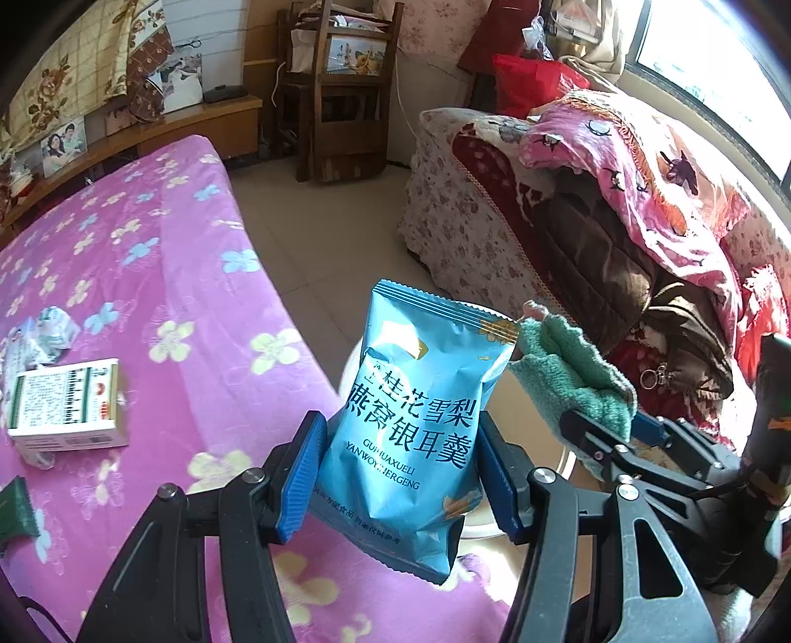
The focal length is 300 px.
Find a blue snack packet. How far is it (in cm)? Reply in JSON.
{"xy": [396, 485], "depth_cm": 9.3}
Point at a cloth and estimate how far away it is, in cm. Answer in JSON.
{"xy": [561, 369], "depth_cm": 16.0}
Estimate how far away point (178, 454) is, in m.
0.13
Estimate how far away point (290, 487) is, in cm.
7.3
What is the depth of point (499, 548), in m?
0.47
